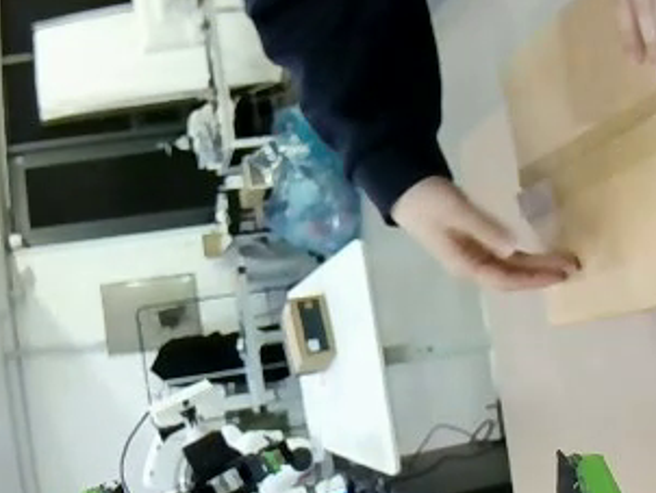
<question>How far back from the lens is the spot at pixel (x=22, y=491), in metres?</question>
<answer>4.166 m.</answer>
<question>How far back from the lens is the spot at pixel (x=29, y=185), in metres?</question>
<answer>4.605 m.</answer>
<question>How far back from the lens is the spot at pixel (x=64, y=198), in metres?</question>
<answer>4.617 m.</answer>
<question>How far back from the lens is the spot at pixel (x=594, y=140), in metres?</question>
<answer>0.595 m.</answer>
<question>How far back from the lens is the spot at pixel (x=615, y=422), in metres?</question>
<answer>0.782 m.</answer>
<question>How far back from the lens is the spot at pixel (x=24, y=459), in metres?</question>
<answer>4.255 m.</answer>
